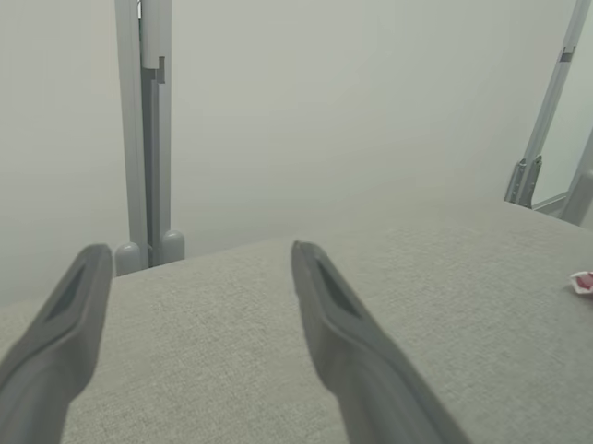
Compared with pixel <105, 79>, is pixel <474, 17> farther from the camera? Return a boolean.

true

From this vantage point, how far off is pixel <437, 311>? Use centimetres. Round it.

35

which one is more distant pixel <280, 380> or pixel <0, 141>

pixel <0, 141>

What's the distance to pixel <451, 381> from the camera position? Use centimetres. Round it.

28

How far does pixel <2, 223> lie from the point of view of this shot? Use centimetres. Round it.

51

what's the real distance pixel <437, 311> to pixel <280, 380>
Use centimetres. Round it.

14

